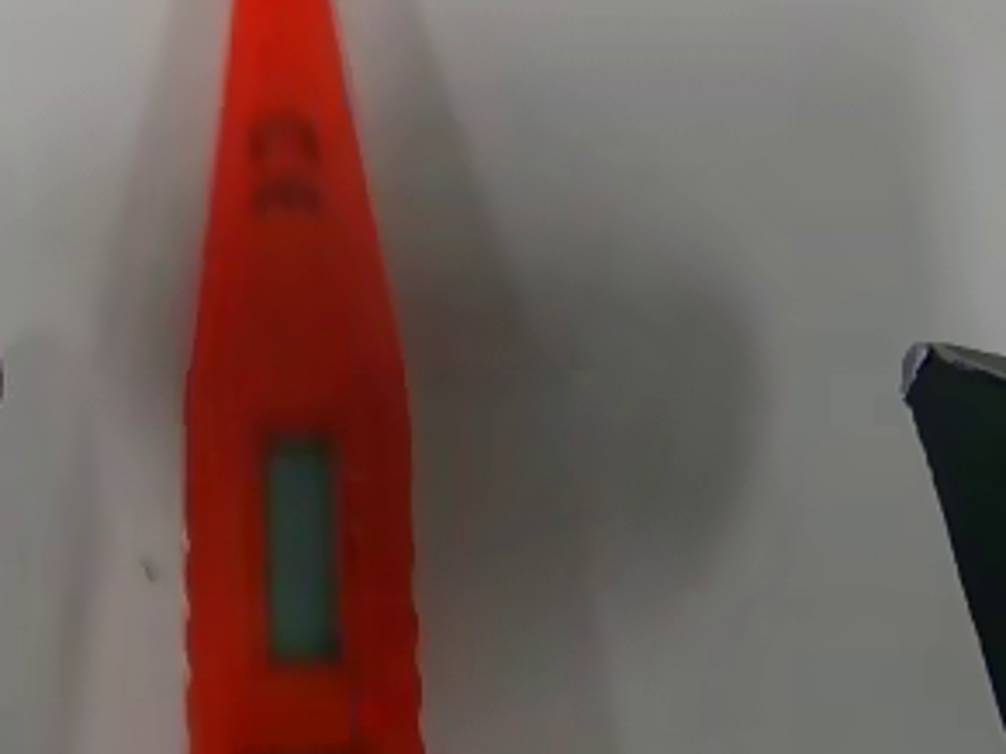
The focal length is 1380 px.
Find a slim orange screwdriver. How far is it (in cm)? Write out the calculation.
Position in the image: (299, 527)
Edge pixels: (189, 416), (407, 412)
Span in the image = √((407 - 189)² + (416 - 412)²) = 218 px
Real span ≈ 1.6 cm
Distance = focal length · real span / span in the image = 1380 · 1.6 / 218 = 10.1 cm
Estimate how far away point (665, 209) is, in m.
0.12
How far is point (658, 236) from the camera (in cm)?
11.5
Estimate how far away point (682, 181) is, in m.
0.12
